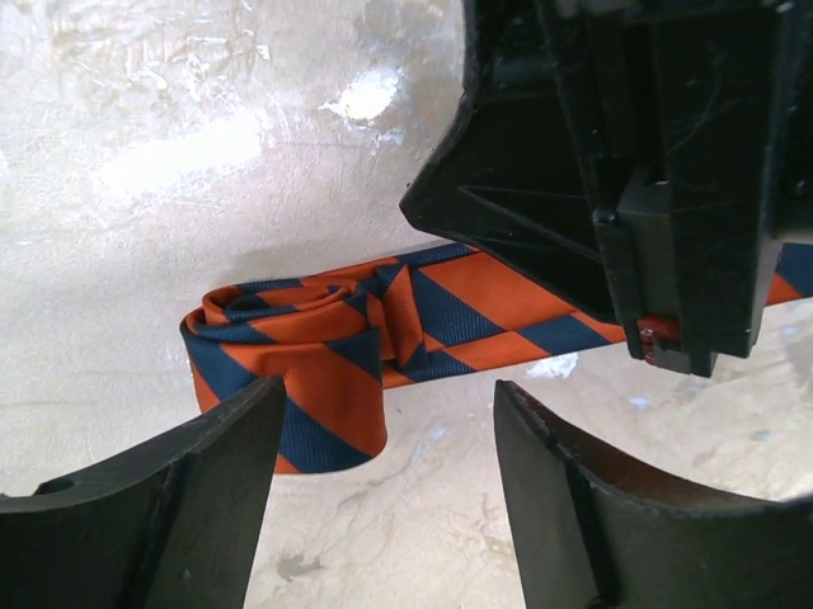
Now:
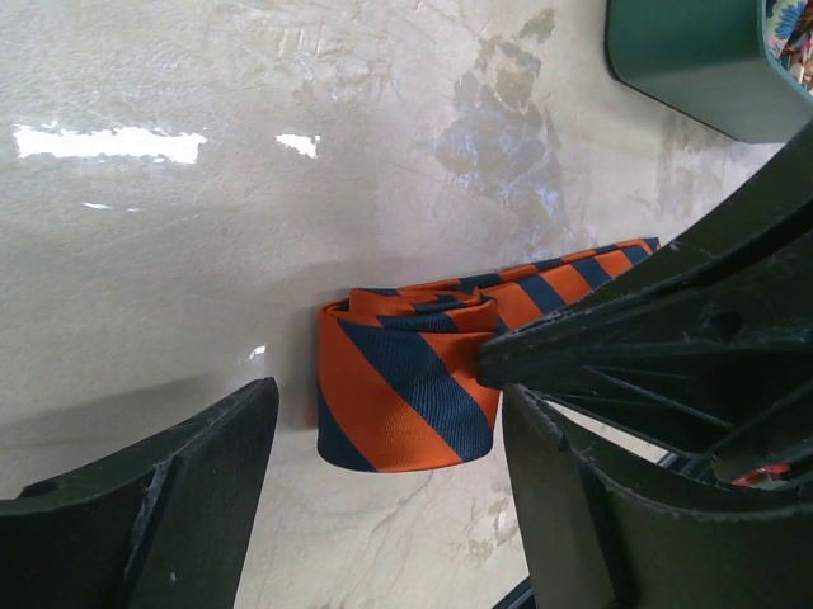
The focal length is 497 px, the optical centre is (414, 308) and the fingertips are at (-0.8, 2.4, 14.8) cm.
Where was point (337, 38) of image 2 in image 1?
[183, 33]
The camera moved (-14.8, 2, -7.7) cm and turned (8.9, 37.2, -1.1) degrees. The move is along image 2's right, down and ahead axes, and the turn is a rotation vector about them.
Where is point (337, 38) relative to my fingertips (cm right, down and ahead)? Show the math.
Match in image 1: (183, 33)
Lens distortion: small
With the camera's turn undone = (183, 33) rotated by (-8.9, -37.2, 1.1) degrees = (-422, -63)
Disparity in x = -422 - 337 = -759 px
Pixels from centre = -422 - 414 = -836 px
Depth = (focal length · move right - pixels from centre · move ahead) / disparity = (497 · (-14.8) - (-836) · (-7.7)) / (-759) = (-7355.6 - 6437.2) / (-759) = -13792.8 / (-759) = 18.2 cm
Right of the camera = (x - centre x) · depth / focal length = (337 - 414) · 18.2 / 497 = -2.8 cm
Down from the camera = (y - centre y) · depth / focal length = (38 - 308) · 18.2 / 497 = -9.9 cm
Offset = (right, down, depth) - fingertips = (-2.8, -9.9, 18.2) - (-0.8, 2.4, 14.8) = (-2.0, -12.3, 3.4) cm
Between the fingers? no
